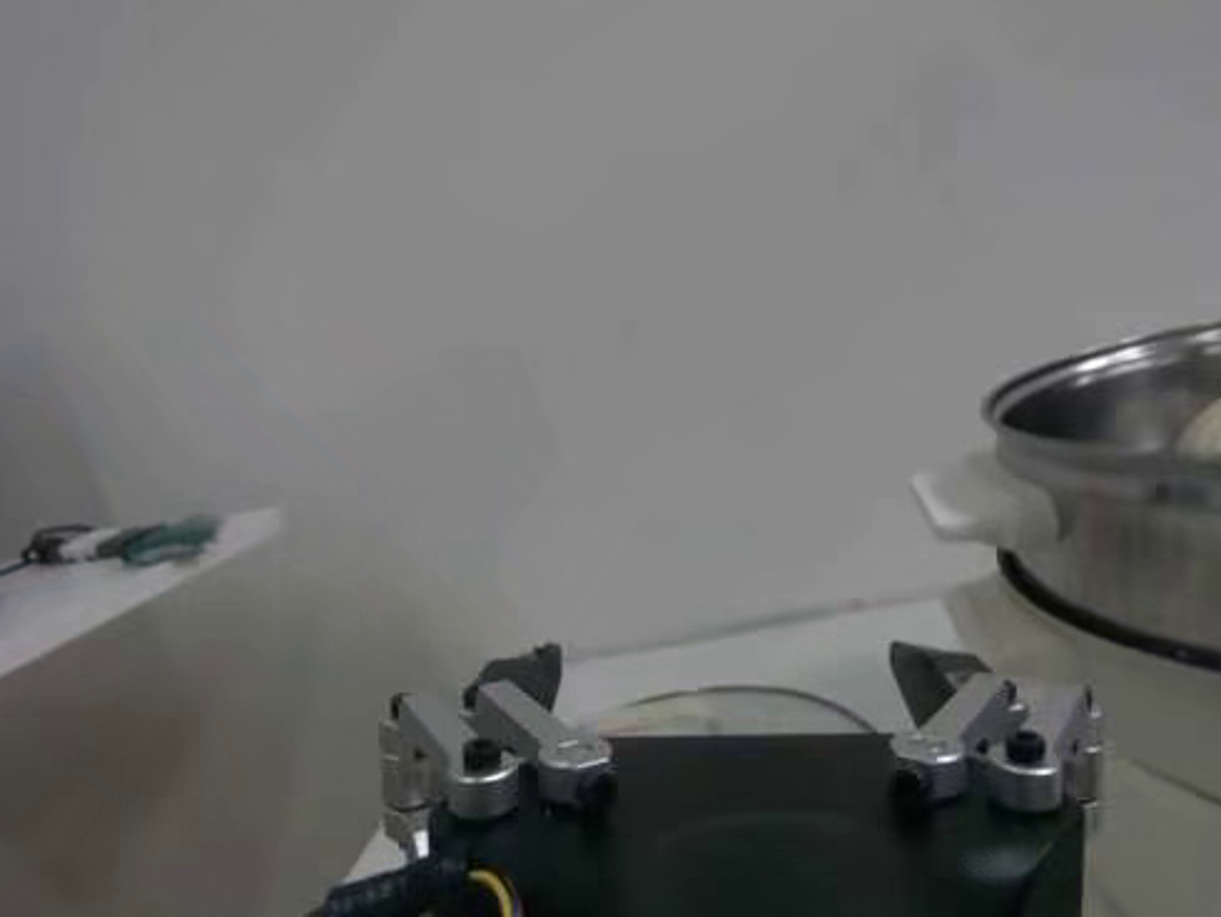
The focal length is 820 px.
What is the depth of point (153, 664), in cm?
79.3
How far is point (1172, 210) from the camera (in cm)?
63.7
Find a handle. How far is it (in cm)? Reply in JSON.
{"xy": [985, 507], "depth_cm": 32.1}
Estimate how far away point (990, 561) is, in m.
0.711
